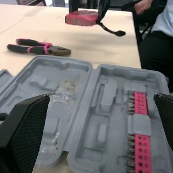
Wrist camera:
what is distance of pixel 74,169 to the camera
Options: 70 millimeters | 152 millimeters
152 millimeters
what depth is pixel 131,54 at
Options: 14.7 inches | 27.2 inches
14.7 inches
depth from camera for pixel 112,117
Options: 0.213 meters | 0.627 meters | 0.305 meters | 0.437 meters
0.213 meters
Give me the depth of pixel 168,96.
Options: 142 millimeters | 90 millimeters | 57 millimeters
90 millimeters
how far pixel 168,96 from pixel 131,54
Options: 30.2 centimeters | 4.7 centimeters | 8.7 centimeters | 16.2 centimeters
30.2 centimeters
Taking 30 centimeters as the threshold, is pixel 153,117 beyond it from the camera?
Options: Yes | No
No
